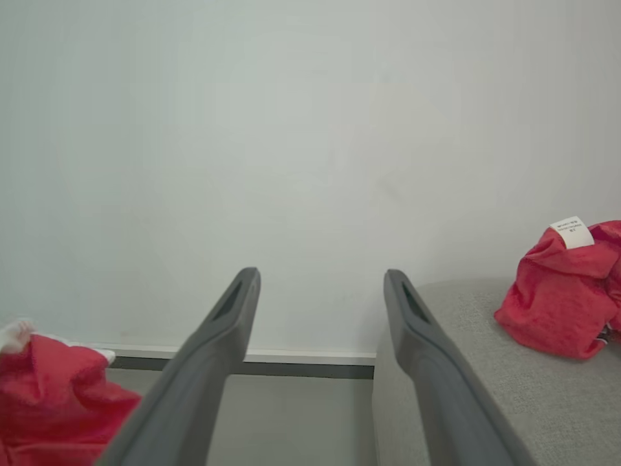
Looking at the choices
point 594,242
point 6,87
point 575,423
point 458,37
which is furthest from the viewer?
point 6,87

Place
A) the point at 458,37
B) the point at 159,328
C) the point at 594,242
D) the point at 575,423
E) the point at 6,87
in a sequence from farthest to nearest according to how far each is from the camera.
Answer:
1. the point at 159,328
2. the point at 6,87
3. the point at 458,37
4. the point at 594,242
5. the point at 575,423

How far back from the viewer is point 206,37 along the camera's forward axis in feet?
1.56

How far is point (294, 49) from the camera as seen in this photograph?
1.542 feet

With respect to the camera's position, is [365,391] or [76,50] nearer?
[76,50]

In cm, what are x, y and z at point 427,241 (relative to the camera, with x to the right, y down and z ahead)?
(20.9, 1.4, 55.8)

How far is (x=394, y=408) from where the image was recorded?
1.116 ft

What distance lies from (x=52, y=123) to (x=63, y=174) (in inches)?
3.30

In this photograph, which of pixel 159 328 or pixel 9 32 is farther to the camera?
pixel 159 328

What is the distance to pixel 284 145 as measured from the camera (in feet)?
1.70

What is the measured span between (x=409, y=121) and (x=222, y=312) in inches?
18.89

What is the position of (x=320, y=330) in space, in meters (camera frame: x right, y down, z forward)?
(0.019, 0.206, 0.651)

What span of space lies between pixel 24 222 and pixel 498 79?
0.86m

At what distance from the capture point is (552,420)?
215mm

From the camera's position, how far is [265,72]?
48.4 cm

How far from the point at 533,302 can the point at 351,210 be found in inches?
12.65

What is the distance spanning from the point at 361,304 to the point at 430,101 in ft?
1.24

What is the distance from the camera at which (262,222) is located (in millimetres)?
572

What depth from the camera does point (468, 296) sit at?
384 millimetres

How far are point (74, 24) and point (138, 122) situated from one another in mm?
155

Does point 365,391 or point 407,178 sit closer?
point 407,178

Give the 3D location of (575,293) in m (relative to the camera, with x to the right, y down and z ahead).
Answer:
(0.227, 0.051, 0.250)

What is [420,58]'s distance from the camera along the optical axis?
45.8 cm
